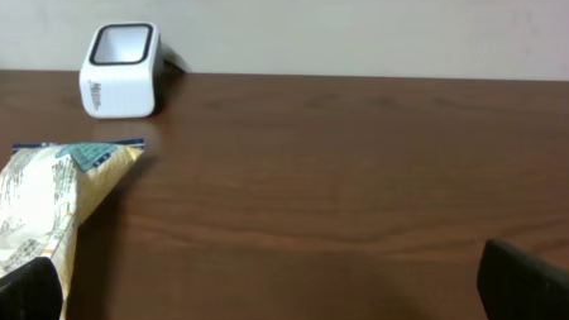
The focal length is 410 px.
Q: Does the spot at pixel <137, 6> lie farther from the camera than the spot at pixel <439, 235>? (yes/no)
A: yes
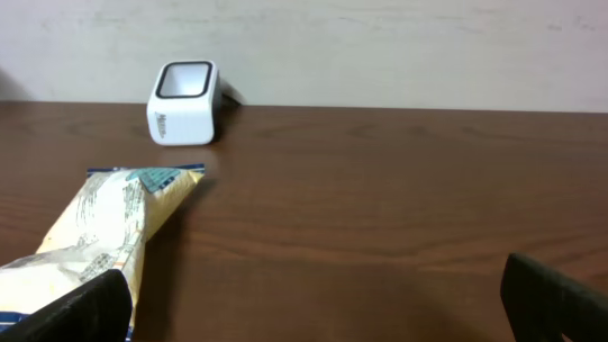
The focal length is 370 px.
Q: Does the spot at pixel <89, 42> lie farther from the camera than the spot at pixel <506, 141>? (yes/no)
A: yes
